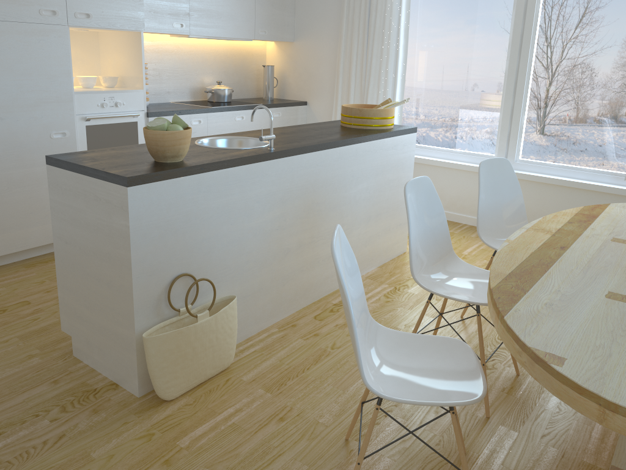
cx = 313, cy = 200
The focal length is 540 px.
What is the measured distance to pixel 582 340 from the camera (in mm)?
1406

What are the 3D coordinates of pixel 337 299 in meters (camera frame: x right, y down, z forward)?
(0.15, 0.60, 3.27)

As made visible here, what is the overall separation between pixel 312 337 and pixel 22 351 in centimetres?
140

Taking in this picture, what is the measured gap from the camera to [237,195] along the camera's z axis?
2.53m

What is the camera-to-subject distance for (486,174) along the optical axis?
3.01m

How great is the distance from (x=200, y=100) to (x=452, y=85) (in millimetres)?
2408

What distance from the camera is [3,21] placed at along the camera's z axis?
10.7ft

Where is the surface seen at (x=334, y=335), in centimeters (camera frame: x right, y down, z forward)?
(11, 71, 285)

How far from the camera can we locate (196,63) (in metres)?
5.20

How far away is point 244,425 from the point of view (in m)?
2.13

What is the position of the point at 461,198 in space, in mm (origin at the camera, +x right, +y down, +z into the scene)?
(1338, -20, 4882)

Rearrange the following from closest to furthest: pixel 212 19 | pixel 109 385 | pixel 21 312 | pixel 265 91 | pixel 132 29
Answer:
pixel 109 385 < pixel 21 312 < pixel 132 29 < pixel 212 19 < pixel 265 91

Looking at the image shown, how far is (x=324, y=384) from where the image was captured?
2424 millimetres

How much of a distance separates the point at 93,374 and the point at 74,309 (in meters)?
0.30

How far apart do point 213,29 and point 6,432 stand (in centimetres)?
366

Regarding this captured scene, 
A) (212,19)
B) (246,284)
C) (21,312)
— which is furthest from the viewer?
(212,19)

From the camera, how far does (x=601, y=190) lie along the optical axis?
13.5 feet

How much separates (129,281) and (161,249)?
176mm

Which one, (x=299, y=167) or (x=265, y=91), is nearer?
(x=299, y=167)

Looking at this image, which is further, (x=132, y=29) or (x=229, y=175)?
(x=132, y=29)

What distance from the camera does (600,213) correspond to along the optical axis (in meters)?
2.63

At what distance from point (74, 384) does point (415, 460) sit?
1468mm

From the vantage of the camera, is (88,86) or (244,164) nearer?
(244,164)
